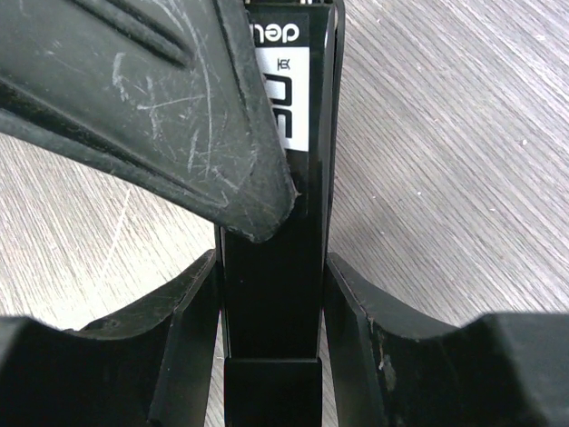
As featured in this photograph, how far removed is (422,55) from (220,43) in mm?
155

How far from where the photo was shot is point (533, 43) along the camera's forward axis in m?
0.17

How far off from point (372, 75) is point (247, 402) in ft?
0.53

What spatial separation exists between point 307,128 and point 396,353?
0.208ft

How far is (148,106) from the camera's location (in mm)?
60

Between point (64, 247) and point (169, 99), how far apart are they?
0.18 metres

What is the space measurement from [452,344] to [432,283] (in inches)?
5.39

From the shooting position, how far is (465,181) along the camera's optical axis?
16.9 centimetres

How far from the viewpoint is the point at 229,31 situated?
2.42 inches

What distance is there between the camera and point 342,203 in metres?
0.18

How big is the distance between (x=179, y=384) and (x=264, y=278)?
0.05 m

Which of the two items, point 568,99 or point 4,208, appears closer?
point 568,99

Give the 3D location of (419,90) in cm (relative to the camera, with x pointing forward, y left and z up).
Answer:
(18.1, -6.8, 6.2)

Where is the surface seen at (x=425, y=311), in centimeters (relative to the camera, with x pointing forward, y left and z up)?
(16.2, -6.4, -4.4)

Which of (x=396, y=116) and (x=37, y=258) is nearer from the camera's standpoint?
(x=396, y=116)

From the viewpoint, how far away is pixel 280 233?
0.349ft

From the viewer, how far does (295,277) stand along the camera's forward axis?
4.38 inches

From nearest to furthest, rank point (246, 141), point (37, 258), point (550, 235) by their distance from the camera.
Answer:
point (246, 141), point (550, 235), point (37, 258)

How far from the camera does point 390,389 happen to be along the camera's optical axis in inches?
2.16

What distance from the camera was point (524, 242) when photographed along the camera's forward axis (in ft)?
0.52

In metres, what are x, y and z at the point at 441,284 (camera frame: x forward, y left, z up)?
(0.163, -0.072, -0.032)

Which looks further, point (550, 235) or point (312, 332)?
point (550, 235)

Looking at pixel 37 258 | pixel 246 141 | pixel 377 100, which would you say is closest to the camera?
pixel 246 141
